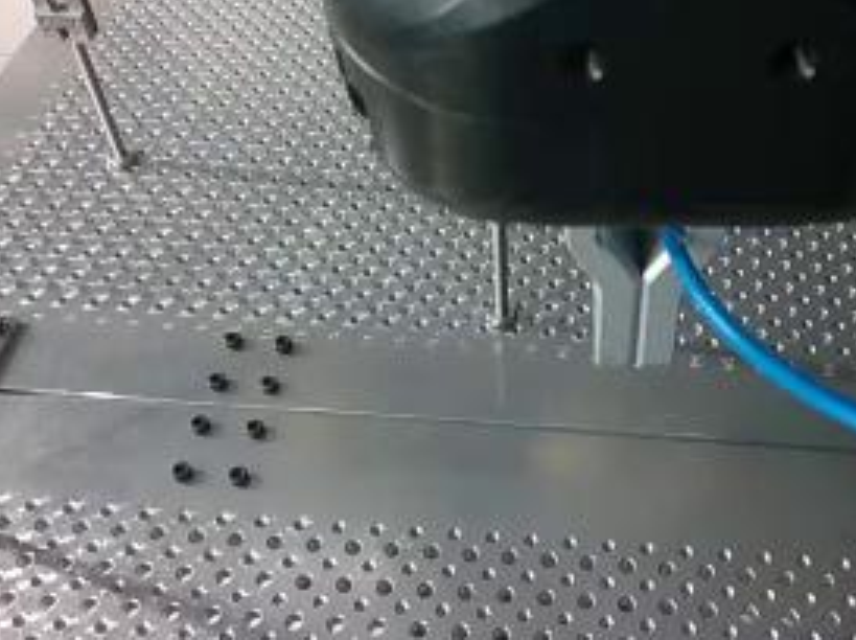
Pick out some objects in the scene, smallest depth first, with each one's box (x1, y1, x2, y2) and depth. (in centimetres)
1. thin metal post: [489, 223, 514, 329], 59.0 cm
2. thin metal post: [72, 41, 135, 169], 66.6 cm

